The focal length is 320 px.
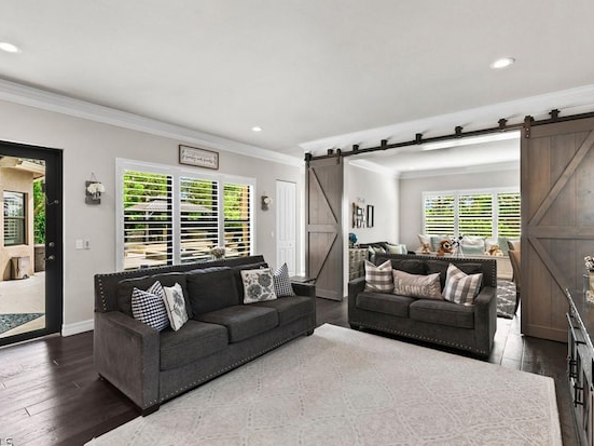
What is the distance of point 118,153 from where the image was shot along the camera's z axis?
168 inches

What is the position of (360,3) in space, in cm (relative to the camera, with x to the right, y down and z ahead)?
(42, -146, 217)

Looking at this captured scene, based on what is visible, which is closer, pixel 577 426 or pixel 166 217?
pixel 577 426

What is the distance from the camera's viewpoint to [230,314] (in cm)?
305

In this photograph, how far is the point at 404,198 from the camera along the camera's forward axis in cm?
977

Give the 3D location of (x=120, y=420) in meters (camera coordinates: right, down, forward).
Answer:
(-1.23, 1.37, 2.19)

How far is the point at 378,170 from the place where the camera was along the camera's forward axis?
28.3 ft

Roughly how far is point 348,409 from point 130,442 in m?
1.47

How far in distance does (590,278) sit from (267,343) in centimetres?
272

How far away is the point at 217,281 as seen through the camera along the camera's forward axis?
341 cm

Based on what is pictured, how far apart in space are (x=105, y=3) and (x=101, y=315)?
2341 mm

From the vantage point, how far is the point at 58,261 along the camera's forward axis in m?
3.75

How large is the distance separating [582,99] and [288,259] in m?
5.27

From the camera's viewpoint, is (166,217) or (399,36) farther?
(166,217)

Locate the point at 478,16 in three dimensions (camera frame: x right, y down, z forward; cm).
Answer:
(128, -146, 234)

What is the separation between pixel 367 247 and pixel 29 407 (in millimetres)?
6298

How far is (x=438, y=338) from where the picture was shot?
140 inches

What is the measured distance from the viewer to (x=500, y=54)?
2887mm

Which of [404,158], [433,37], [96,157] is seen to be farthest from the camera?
[404,158]

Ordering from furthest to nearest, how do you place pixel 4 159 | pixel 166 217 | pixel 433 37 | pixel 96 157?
pixel 166 217, pixel 96 157, pixel 4 159, pixel 433 37

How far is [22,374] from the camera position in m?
2.78

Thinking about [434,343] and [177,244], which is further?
[177,244]

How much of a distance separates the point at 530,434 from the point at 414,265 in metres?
2.21
